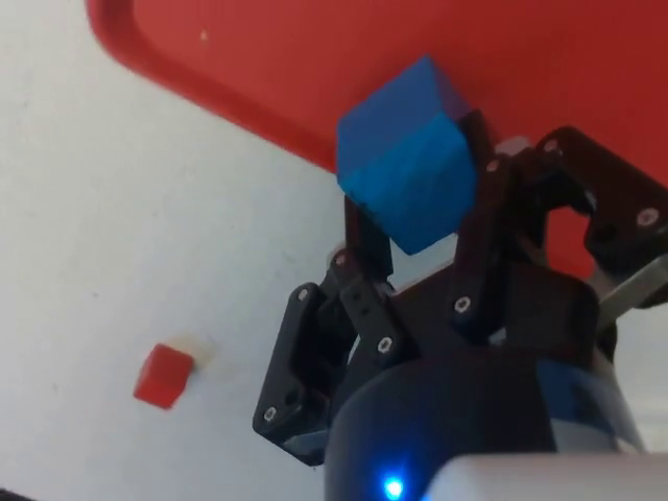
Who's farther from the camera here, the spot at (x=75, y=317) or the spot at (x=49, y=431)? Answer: The spot at (x=49, y=431)
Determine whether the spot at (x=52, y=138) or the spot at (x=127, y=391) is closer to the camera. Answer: The spot at (x=52, y=138)
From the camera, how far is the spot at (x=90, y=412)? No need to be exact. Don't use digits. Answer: Fifty-two centimetres
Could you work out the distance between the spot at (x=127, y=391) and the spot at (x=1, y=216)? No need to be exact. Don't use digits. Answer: Eighteen centimetres
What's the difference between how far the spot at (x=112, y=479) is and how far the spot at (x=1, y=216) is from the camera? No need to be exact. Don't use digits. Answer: Twenty centimetres
